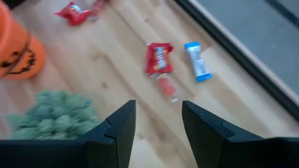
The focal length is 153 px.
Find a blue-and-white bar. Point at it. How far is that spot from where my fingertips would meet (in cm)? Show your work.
Where the fingertips would meet: at (163, 109), depth ≈ 10.9 cm
Blue-and-white bar: at (197, 61), depth ≈ 34.3 cm
Forward = object depth − fingertip depth = 34.3 − 10.9 = 23.4 cm
Right of the fingertips ≈ 10.0 cm
Down from the fingertips ≈ -6.6 cm
Distance = √(forward² + right² + down²) = √(23.4² + 10.0² + (-6.6)²) = 26.3 cm
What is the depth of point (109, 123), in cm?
7.0
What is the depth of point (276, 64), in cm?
116.0
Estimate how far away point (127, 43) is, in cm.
38.7
